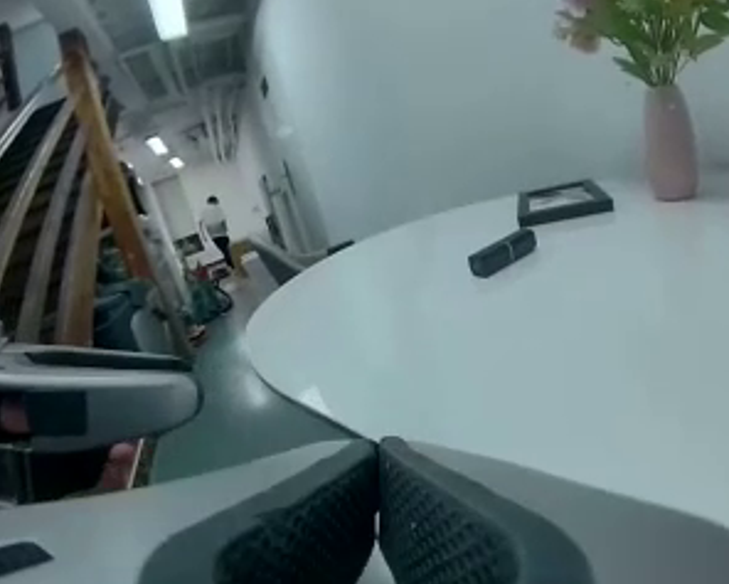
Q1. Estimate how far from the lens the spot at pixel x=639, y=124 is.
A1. 19 in

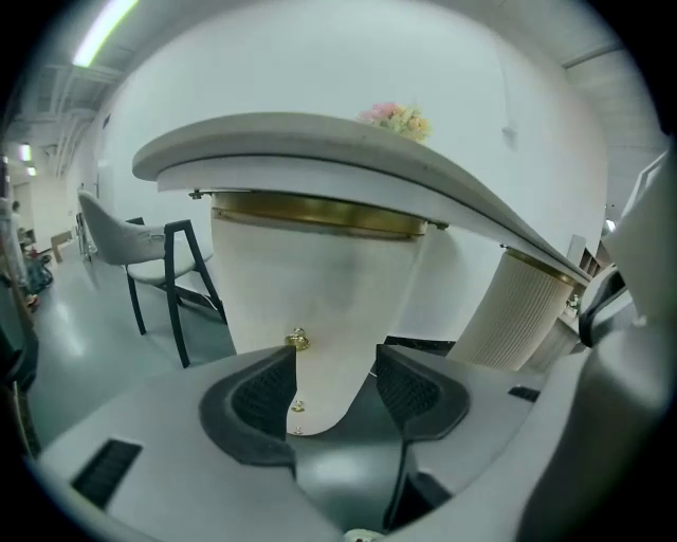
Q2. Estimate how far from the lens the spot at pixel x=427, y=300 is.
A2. 29 in

